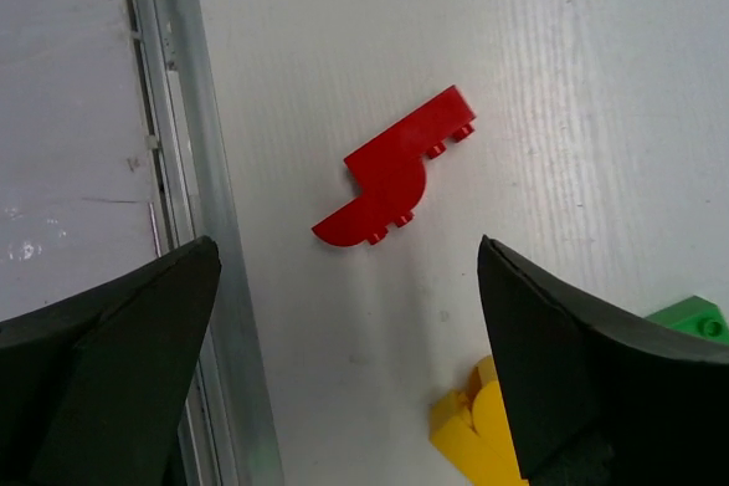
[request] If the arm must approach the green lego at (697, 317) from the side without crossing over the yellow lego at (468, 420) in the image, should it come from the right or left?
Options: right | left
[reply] right
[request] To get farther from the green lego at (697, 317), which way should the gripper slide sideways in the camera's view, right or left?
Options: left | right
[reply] left
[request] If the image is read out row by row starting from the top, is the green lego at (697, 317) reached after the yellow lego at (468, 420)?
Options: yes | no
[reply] no
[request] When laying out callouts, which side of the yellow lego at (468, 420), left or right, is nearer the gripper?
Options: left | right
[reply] left
